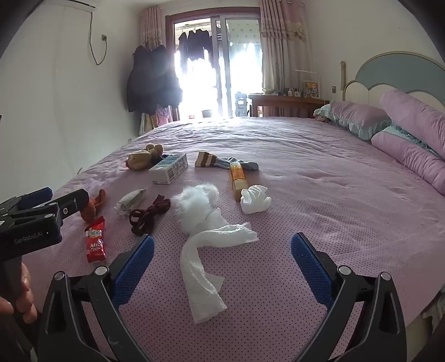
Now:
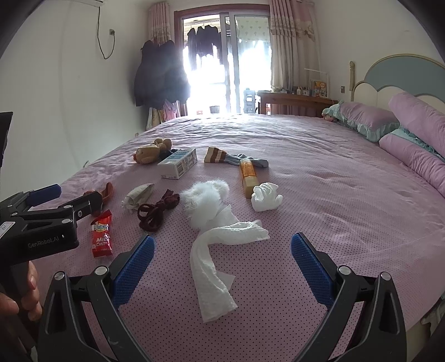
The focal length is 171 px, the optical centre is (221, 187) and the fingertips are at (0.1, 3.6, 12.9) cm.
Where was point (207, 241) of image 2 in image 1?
[196, 244]
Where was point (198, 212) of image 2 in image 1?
[187, 216]
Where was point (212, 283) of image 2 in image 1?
[201, 285]
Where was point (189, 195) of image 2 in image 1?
[179, 200]
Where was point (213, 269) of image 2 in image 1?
[202, 271]
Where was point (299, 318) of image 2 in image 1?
[290, 318]
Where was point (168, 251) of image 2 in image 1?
[160, 255]
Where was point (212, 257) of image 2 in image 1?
[201, 260]
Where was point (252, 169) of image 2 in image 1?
[241, 172]
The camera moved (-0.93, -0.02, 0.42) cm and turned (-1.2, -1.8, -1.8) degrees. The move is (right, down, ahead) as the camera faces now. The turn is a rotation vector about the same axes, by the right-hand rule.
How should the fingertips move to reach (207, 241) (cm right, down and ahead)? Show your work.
Same point in image 1: (196, 244)
Lens distortion: small
With the camera's turn undone = (196, 244) rotated by (1.2, 1.8, 1.8) degrees = (200, 239)
Shift in x = 200 - 207 = -7 px, too small to triangulate
Estimated depth: about 20.1 cm
Right of the camera: about -1.8 cm
Down from the camera: about 6.5 cm
Offset = (right, down, depth) - fingertips = (-1.8, 6.5, 20.1) - (0.1, 3.6, 12.9) = (-1.9, 2.9, 7.2) cm
Would the fingertips close on that exact spot? no
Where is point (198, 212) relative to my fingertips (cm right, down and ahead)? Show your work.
Same point in image 1: (187, 216)
Lens distortion: small
With the camera's turn undone = (187, 216) rotated by (1.2, 1.8, 1.8) degrees = (192, 211)
Shift in x = 192 - 198 = -6 px, too small to triangulate
Estimated depth: about 22.2 cm
Right of the camera = (x - centre x) * depth / focal length = (198 - 221) * 22.2 / 171 = -3.0 cm
Down from the camera = (y - centre y) * depth / focal length = (212 - 187) * 22.2 / 171 = 3.2 cm
Offset = (right, down, depth) - fingertips = (-3.0, 3.2, 22.2) - (0.1, 3.6, 12.9) = (-3.1, -0.4, 9.3) cm
Would the fingertips close on that exact spot? no
